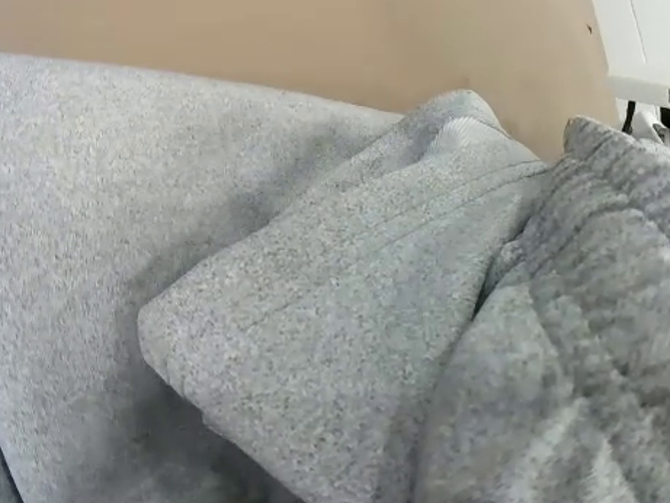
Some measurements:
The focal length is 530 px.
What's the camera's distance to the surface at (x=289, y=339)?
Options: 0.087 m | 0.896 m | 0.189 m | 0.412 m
0.087 m
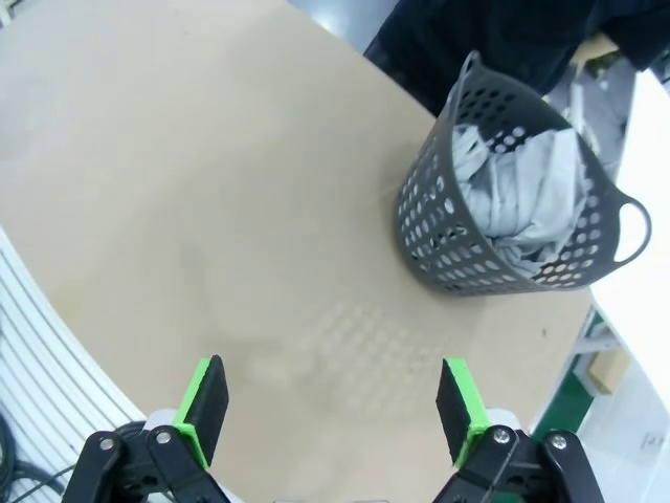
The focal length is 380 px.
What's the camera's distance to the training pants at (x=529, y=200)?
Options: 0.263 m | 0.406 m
0.406 m
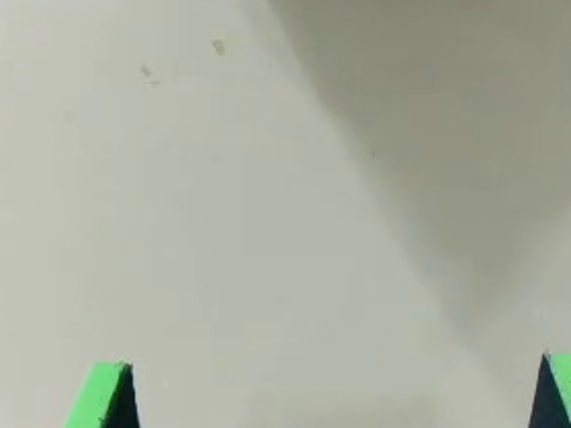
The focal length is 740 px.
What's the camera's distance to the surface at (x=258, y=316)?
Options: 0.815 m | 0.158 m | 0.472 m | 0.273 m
0.472 m
